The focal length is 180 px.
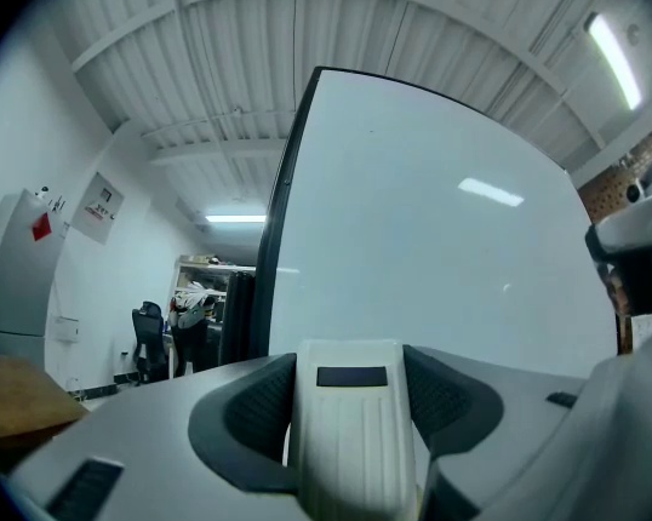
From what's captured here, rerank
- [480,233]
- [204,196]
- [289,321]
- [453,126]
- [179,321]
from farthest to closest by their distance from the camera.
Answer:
1. [204,196]
2. [179,321]
3. [453,126]
4. [480,233]
5. [289,321]

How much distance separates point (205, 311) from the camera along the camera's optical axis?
1.37 meters

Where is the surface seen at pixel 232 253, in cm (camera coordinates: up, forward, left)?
(13.2, 331.7, 178.4)

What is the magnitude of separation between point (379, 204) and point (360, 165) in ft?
0.21

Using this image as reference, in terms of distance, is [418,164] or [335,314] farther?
[418,164]

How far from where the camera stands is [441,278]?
173 millimetres

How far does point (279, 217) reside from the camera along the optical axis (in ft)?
0.60

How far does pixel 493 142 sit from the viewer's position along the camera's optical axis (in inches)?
11.39

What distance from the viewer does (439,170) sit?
0.23 metres

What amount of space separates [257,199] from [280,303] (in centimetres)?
284.3

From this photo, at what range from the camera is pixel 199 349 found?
122.1 centimetres

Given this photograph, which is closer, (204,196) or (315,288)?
(315,288)

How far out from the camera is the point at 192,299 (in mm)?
1263

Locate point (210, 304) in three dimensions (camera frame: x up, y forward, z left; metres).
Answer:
(-0.374, 1.441, 1.007)

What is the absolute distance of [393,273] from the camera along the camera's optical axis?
172 millimetres

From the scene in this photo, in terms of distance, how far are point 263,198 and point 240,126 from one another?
1151 millimetres

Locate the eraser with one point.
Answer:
(352,440)

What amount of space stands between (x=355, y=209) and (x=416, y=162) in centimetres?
13.2
